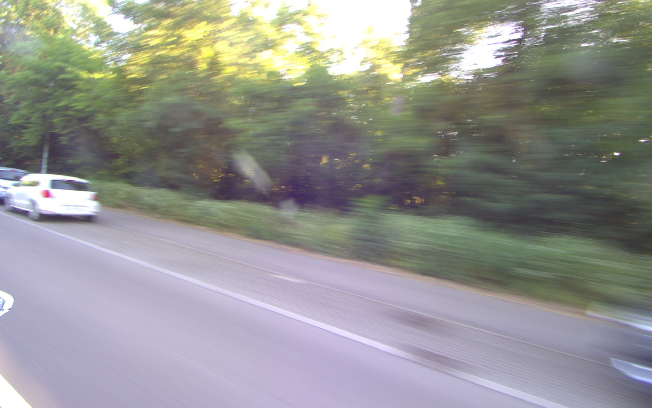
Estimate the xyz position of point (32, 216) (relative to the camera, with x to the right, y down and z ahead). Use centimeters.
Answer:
(-927, 9, 1052)

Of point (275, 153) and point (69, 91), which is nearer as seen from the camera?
point (275, 153)

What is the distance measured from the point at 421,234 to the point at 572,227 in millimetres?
3638

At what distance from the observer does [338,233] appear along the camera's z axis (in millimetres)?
10076

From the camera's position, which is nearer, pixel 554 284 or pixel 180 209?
pixel 554 284

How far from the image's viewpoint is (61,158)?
22.4m

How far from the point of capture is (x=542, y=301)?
731cm

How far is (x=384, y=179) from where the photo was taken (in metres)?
22.2

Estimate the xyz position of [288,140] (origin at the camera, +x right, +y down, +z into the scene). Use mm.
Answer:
(-1274, -2282, 10935)

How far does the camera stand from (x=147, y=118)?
11.8 metres

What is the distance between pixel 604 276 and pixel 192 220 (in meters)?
13.3

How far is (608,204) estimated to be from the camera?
28.0 ft

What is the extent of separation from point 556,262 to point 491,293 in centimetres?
151

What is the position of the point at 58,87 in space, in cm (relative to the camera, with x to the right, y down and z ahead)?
(-1434, -646, 1787)

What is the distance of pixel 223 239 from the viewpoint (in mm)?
11259

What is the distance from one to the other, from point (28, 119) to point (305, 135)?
2081 cm

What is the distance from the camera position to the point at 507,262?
26.2ft

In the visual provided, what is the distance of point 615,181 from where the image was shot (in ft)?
23.3

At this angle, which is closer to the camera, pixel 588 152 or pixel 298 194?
pixel 588 152

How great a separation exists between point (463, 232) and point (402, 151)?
13.8 feet

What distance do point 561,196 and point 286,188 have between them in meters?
20.8

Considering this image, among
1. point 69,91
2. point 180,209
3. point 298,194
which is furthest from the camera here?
point 298,194

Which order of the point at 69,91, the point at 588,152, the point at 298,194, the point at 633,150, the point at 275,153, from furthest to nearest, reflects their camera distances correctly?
1. the point at 298,194
2. the point at 69,91
3. the point at 275,153
4. the point at 588,152
5. the point at 633,150
